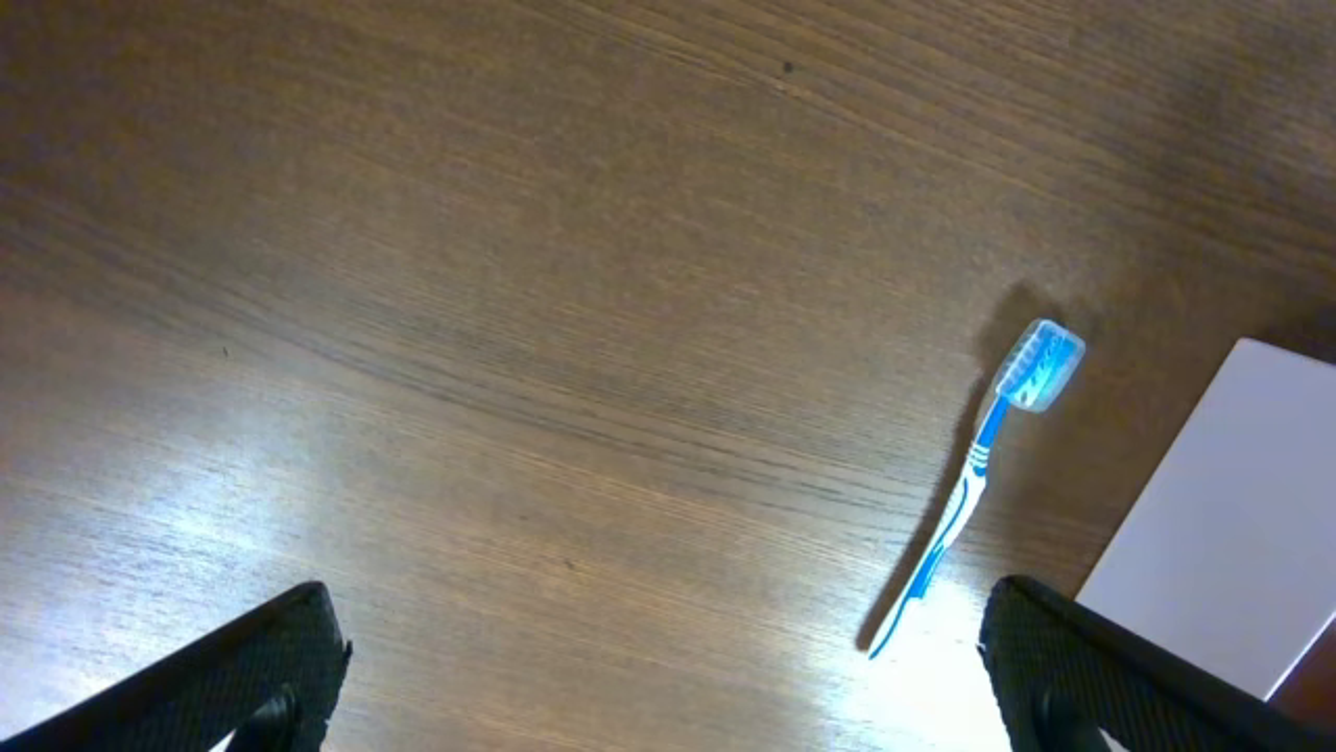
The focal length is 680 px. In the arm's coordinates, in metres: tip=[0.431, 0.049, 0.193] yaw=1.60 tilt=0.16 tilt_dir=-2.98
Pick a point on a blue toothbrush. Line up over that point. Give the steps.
Blue toothbrush: pixel (1040, 362)
Spot straight below the gripper: (678, 316)
Gap right in the picture ~ 0.149 m
Gap up in the picture ~ -0.014 m
Picture right, in the arm's axes = (cos(yaw), sin(yaw)) = (cos(1.60), sin(1.60)) = (-0.029, 1.000)
Picture up, in the arm's axes = (-sin(yaw), cos(yaw)) = (-1.000, -0.029)
Move = gap right * picture right + gap up * picture up = 0.149 * (-0.029, 1.000) + (-0.014) * (-1.000, -0.029) = (0.010, 0.149) m
Goal = tip + move = (0.431, 0.049) + (0.010, 0.149) = (0.441, 0.198) m
Length of the move = sqrt(0.010**2 + 0.149**2) = 0.149 m
Lined up already (within 0.02 m)? 0.149 >= 0.02, so no
